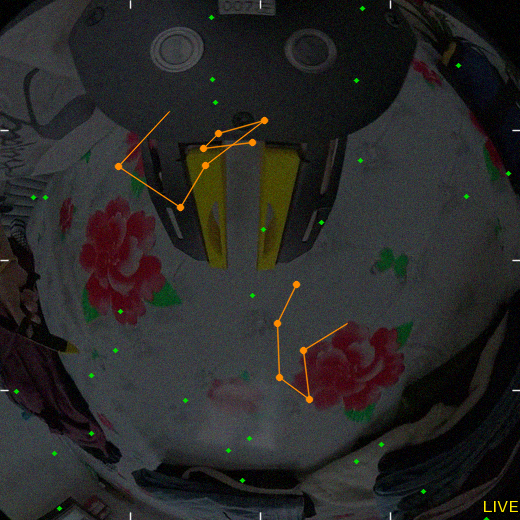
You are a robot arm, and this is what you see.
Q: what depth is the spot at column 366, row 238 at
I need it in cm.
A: about 19.0 centimeters
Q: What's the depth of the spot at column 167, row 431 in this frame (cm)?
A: about 25.5 centimeters
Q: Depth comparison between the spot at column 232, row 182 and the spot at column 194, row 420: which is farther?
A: the spot at column 194, row 420
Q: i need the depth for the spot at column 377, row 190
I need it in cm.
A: about 18.5 centimeters
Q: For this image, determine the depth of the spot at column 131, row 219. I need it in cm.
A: about 22.3 centimeters
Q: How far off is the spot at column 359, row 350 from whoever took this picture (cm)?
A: about 19.8 centimeters
